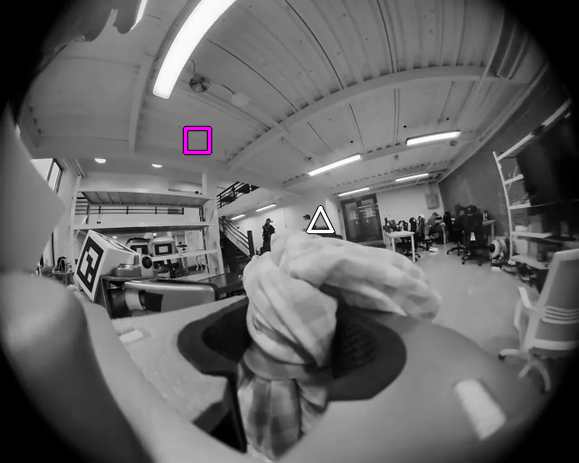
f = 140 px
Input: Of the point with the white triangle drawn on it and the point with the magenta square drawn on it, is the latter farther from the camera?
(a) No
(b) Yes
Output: a
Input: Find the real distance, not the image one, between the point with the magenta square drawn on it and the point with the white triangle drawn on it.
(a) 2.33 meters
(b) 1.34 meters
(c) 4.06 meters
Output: c
